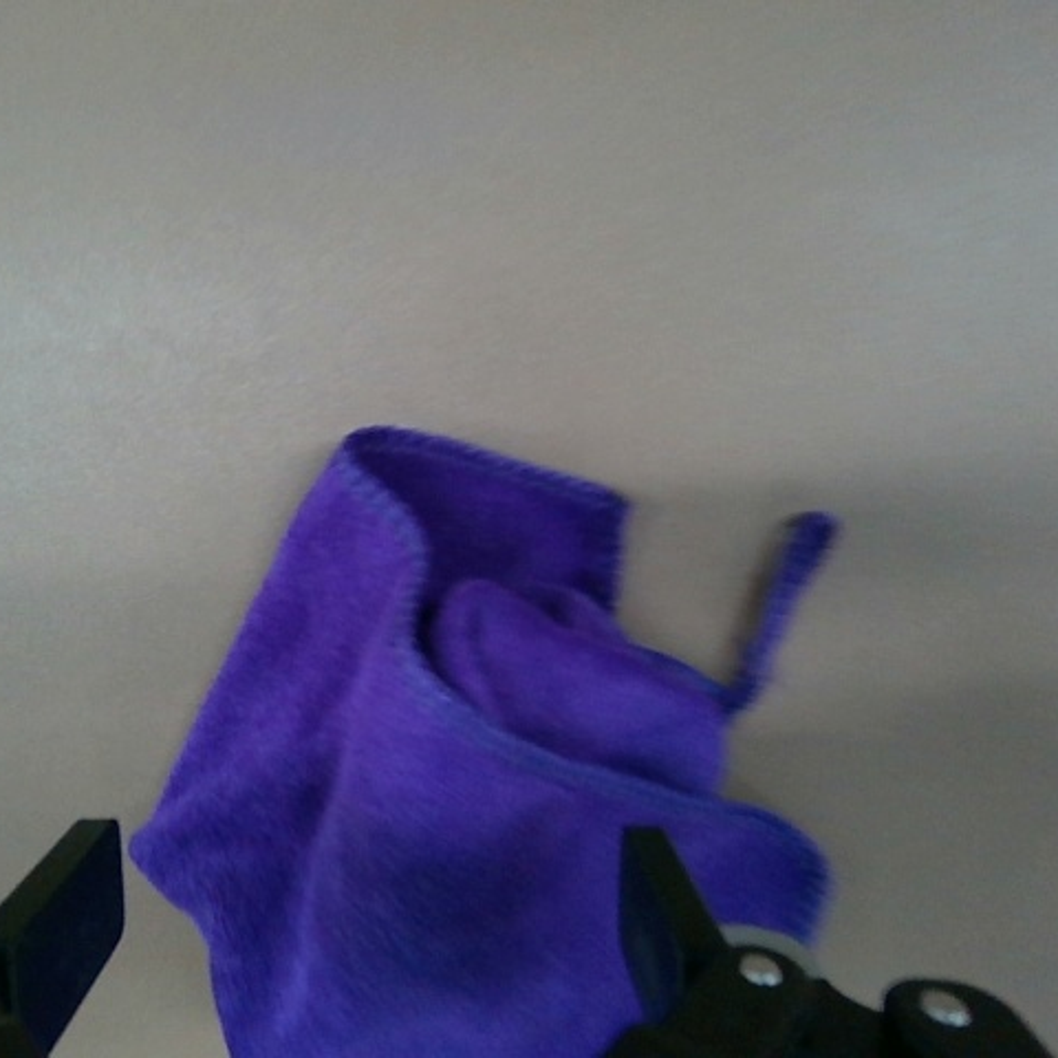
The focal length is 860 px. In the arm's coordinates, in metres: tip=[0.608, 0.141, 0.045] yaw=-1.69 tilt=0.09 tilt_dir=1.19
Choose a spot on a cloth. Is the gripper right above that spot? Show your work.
Cloth: pixel (433, 737)
Where the gripper would land: (384, 827)
Error right in the picture ≈ 0.011 m
Error up in the picture ≈ 0.021 m
Picture right, in the arm's axes = (cos(yaw), sin(yaw)) = (cos(-1.69), sin(-1.69)) = (-0.119, -0.993)
Picture up, in the arm's axes = (-sin(yaw), cos(yaw)) = (0.993, -0.119)
Move = error right × picture right + error up × picture up = 0.011 × (-0.119, -0.993) + 0.021 × (0.993, -0.119) = (0.020, -0.013) m
New position = tip + move = (0.608, 0.141) + (0.020, -0.013) = (0.628, 0.128) m
Length of the move = √(0.020² + (-0.013)²) = 0.024 m
Lined up (within 0.02 m)? 0.024 ≥ 0.02, so no
